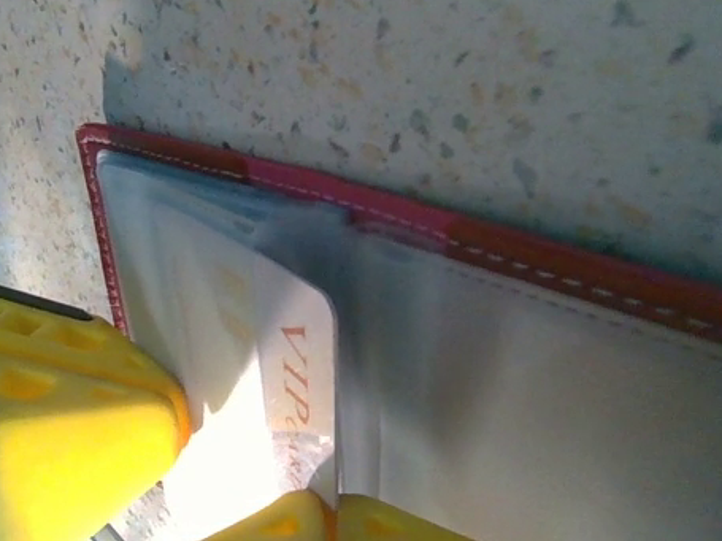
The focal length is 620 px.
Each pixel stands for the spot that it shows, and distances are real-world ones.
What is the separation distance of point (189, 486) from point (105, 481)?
4.7 centimetres

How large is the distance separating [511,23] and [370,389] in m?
0.05

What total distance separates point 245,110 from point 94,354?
64 mm

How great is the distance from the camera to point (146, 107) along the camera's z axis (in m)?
0.12

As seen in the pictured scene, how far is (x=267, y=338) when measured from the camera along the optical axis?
0.09 m

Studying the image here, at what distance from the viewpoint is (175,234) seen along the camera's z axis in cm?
10.5

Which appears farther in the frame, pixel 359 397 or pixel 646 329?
pixel 359 397

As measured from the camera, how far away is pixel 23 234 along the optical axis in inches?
8.27

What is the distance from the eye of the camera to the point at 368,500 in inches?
3.36

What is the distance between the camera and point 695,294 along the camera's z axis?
6.0cm

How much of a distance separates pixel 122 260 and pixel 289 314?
0.06 meters

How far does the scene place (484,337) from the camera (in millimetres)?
76

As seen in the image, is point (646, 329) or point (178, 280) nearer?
point (646, 329)

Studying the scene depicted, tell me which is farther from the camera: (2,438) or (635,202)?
(2,438)

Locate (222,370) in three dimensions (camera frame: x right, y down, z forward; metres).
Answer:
(-0.025, 0.018, 0.110)

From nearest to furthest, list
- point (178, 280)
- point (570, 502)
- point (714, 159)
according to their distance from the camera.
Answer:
1. point (714, 159)
2. point (570, 502)
3. point (178, 280)

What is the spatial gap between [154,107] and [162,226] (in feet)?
0.09

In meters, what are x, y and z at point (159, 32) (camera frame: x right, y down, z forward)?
(-0.036, -0.042, 0.109)

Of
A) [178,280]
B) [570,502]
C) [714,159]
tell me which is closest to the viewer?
[714,159]

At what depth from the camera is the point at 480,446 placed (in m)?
0.08

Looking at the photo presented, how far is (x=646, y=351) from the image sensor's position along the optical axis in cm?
6.3

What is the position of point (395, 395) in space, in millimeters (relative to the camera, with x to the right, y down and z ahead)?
(5, 18, 91)
